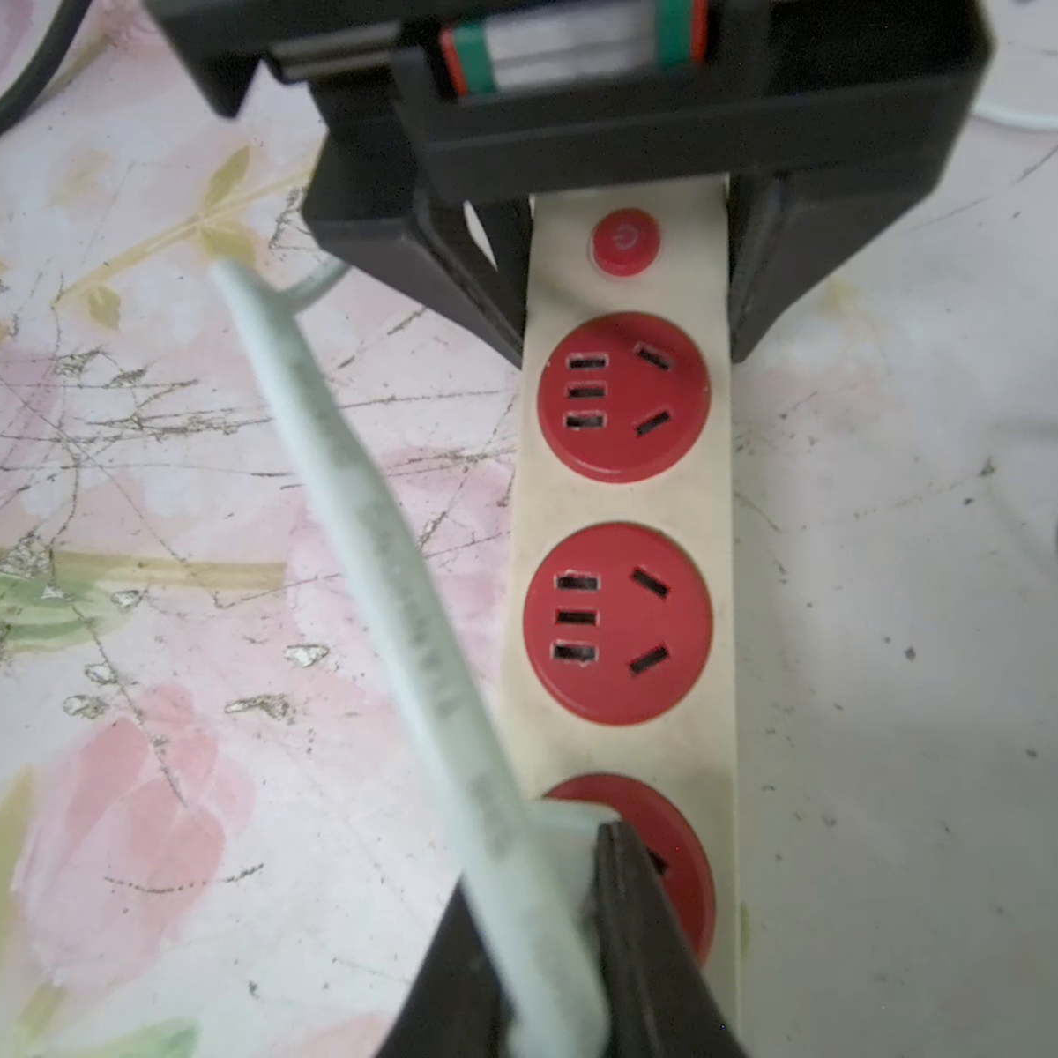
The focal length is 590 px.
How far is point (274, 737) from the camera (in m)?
0.16
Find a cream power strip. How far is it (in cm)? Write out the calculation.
Position in the image: (625, 513)
Opposite edges: (509, 599), (733, 596)
Apparent size = √((733 - 509)² + (599 - 596)²) = 224 px
True size ≈ 4.3 cm
Distance = focal length · true size / apparent size = 590 · 4.3 / 224 = 11.3 cm
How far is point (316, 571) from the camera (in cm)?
16.8
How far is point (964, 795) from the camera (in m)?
0.13
